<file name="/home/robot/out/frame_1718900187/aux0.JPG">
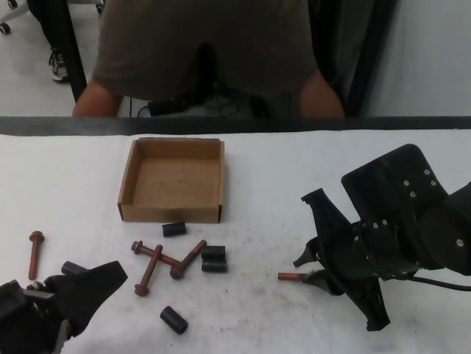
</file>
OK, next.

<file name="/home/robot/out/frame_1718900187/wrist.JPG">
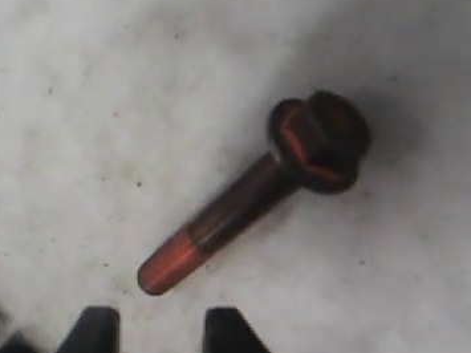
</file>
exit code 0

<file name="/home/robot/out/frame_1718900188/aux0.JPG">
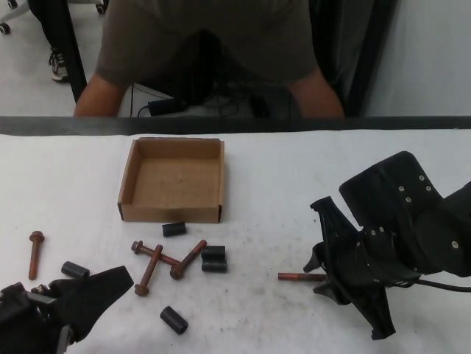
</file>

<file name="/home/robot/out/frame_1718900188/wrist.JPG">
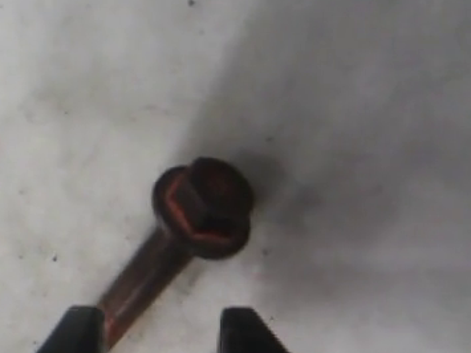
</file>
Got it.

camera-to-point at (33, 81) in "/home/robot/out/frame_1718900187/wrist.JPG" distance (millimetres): 167
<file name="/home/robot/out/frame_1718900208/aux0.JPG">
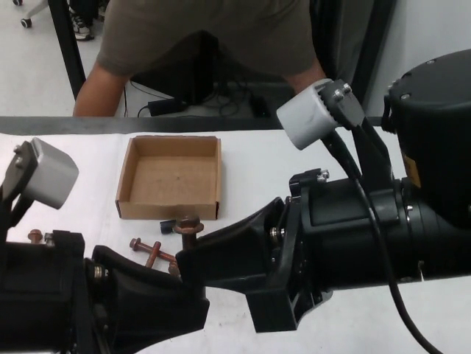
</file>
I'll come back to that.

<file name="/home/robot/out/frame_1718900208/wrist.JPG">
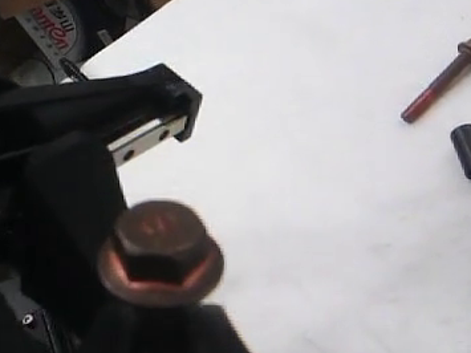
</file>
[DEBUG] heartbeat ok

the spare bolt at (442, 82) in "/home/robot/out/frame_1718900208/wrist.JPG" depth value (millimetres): 474
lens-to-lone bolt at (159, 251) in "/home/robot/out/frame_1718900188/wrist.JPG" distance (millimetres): 137
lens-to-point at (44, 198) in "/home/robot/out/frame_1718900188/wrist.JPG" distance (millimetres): 152
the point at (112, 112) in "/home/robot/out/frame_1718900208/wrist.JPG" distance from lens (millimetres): 181
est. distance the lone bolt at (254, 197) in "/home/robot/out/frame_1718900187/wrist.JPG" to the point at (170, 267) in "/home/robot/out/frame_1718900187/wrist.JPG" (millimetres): 35
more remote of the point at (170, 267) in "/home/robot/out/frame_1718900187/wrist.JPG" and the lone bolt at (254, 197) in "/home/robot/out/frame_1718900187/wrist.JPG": point at (170, 267) in "/home/robot/out/frame_1718900187/wrist.JPG"
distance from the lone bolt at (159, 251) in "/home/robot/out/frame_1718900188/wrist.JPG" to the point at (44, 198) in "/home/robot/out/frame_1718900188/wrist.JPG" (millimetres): 35
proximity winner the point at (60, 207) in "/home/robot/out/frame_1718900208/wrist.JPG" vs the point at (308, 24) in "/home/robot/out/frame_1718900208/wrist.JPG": point at (60, 207) in "/home/robot/out/frame_1718900208/wrist.JPG"
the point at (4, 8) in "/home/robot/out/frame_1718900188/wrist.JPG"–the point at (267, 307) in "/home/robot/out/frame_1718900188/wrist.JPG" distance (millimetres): 85
